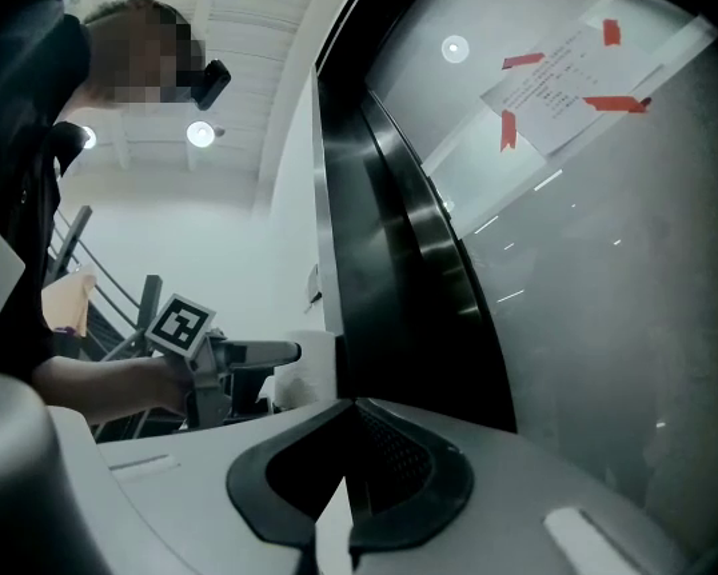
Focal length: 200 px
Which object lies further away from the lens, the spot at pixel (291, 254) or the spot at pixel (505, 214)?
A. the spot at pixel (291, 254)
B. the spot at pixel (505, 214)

A.

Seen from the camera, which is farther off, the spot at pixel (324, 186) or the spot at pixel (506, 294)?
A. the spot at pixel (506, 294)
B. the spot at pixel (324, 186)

B.

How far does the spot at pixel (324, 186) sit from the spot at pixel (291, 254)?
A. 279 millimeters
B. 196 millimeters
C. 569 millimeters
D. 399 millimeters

C.

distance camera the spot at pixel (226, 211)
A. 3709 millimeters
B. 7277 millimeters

A.

